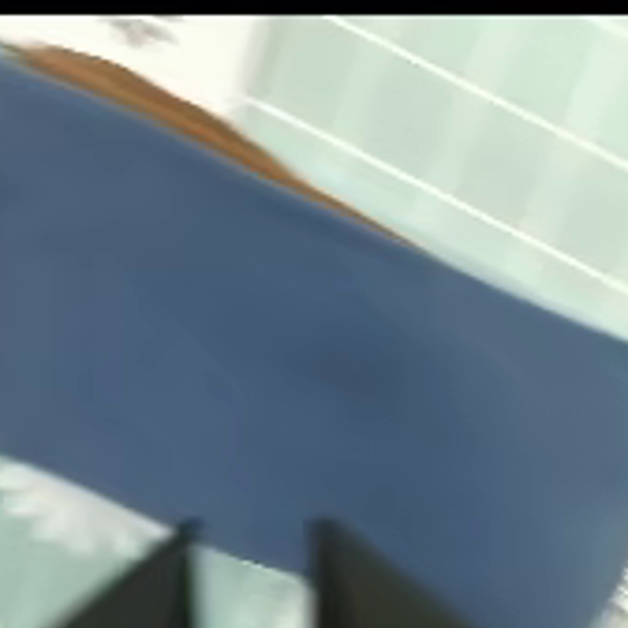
camera depth of the spot at pixel (499, 162) = 0.470 m.
the spot at pixel (446, 259) distance from lens = 0.474 m.
viewer distance to the spot at pixel (413, 125) = 0.468 m.
the spot at pixel (274, 128) ↔ the spot at pixel (327, 117) distance = 0.028 m.
camera-to-spot at pixel (256, 581) distance = 0.488 m.
camera depth of the spot at pixel (409, 199) = 0.472 m.
